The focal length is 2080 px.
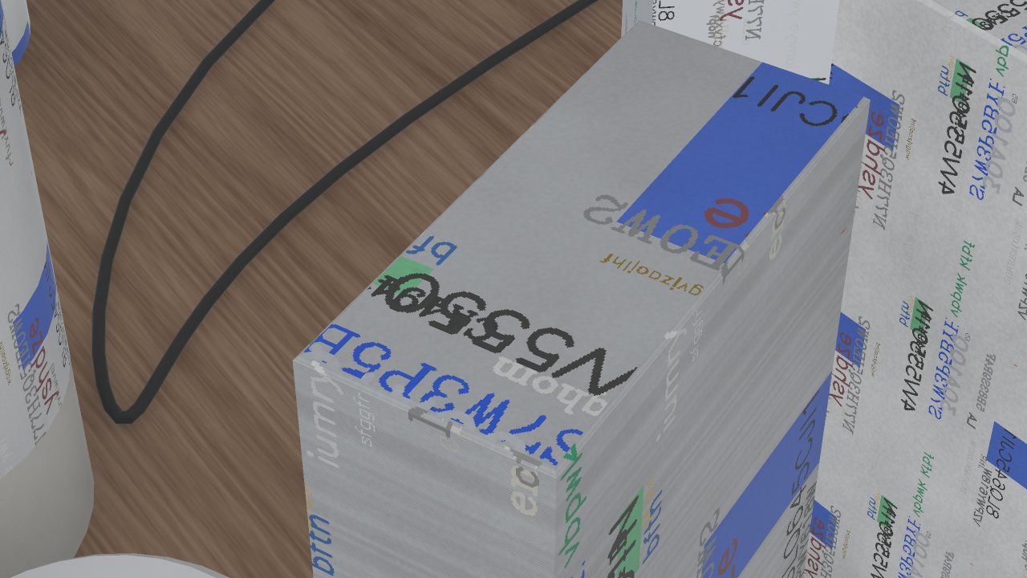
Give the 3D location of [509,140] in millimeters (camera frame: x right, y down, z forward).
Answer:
(-1, -41, 577)

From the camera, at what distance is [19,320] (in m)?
0.414

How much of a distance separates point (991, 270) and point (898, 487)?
0.209 feet

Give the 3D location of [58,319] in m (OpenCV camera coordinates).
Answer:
(-0.096, 0.007, 0.437)

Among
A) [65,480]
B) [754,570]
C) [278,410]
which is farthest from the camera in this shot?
[278,410]

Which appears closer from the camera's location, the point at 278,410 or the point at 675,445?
the point at 675,445

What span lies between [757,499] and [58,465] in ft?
0.580

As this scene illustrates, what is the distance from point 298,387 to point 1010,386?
0.480ft

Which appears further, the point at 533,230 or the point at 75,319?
the point at 75,319

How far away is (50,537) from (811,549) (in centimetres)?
16.3

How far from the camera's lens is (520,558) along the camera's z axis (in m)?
0.265

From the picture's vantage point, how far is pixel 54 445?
441 mm

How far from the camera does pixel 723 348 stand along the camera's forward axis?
290mm

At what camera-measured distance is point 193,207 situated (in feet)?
1.822

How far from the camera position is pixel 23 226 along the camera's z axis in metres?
0.408

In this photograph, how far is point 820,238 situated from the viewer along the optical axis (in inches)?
12.29

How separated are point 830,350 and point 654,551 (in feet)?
0.201

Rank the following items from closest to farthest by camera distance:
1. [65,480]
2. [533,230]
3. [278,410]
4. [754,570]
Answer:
1. [533,230]
2. [754,570]
3. [65,480]
4. [278,410]

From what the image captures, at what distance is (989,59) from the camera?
13.02 inches

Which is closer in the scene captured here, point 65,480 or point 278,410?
point 65,480

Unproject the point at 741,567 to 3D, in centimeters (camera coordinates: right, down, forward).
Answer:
(3.7, 4.6, 34.0)

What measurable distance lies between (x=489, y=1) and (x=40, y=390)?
9.65 inches

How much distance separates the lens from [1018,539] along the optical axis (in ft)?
1.238
